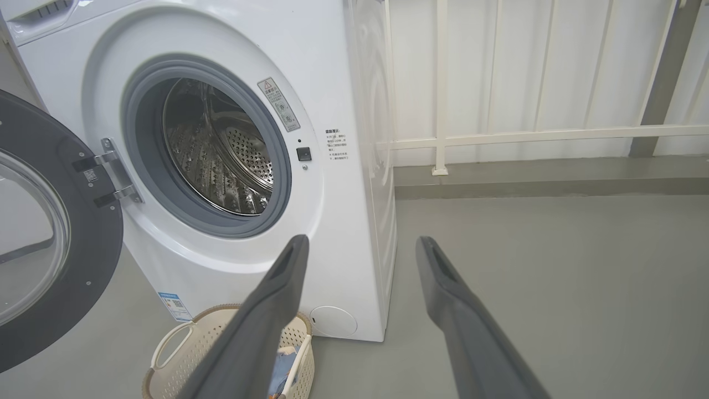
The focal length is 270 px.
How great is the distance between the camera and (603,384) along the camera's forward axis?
49.8cm

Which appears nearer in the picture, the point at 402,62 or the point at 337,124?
the point at 337,124

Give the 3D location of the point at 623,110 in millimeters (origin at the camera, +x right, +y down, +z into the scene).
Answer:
(1099, -445, 1061)

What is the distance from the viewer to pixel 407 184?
128.0cm

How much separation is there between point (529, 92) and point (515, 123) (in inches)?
5.02

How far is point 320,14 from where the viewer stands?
1.085ft

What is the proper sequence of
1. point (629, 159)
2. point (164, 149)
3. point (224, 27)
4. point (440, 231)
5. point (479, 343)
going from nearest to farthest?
1. point (479, 343)
2. point (224, 27)
3. point (164, 149)
4. point (440, 231)
5. point (629, 159)

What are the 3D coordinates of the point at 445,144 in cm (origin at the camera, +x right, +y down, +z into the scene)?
(42.3, -34.7, 125.6)

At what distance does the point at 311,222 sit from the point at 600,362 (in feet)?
2.138

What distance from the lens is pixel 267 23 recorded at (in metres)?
0.349

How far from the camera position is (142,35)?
408 millimetres

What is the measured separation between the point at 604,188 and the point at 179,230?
148.4 cm

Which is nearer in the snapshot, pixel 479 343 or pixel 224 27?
pixel 479 343

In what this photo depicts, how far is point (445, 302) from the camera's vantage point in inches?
3.11

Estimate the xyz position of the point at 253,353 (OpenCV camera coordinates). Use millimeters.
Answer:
(-24, 33, 67)

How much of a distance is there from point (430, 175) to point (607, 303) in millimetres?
829

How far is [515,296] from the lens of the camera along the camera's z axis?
28.21 inches

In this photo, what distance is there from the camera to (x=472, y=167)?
1344mm

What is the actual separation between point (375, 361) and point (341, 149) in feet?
1.562

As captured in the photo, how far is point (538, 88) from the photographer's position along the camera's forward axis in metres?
1.090

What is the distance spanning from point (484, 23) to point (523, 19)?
13.6cm

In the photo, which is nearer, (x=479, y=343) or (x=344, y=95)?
(x=479, y=343)

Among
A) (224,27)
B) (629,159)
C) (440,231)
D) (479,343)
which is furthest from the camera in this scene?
(629,159)
